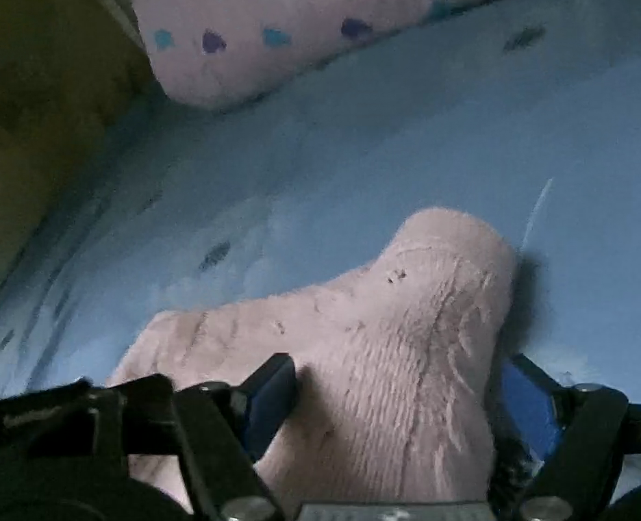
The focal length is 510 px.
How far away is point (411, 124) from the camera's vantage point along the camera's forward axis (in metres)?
0.442

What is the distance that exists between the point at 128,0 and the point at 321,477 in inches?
64.57

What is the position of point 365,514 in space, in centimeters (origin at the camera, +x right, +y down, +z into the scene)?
(0.5, 3.2, 5.8)

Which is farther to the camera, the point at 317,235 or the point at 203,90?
the point at 203,90

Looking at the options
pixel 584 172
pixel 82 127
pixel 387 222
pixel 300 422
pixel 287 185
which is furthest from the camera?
pixel 82 127

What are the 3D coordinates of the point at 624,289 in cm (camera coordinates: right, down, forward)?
(13.5, 1.4, 19.7)

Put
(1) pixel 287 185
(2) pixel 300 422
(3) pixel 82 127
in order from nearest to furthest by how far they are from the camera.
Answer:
(2) pixel 300 422, (1) pixel 287 185, (3) pixel 82 127

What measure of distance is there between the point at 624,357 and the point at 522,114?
23.3 centimetres

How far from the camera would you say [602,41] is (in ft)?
1.193

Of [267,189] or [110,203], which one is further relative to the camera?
[110,203]

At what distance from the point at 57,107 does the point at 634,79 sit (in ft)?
4.375

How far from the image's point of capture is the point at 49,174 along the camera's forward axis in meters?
1.154

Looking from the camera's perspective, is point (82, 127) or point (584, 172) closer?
point (584, 172)

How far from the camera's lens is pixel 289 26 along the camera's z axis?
69.2 centimetres

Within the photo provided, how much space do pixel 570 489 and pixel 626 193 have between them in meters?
0.230

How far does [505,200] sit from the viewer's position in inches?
11.52

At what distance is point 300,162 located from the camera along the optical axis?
53.0 centimetres

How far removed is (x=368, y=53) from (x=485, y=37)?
21.0 centimetres

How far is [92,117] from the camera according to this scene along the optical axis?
1.304 m

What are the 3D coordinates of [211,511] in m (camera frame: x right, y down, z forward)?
(-0.015, 0.033, 0.061)

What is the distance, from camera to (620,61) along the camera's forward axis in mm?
324

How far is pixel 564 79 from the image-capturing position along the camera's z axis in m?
0.354

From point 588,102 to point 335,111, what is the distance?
32.8 centimetres
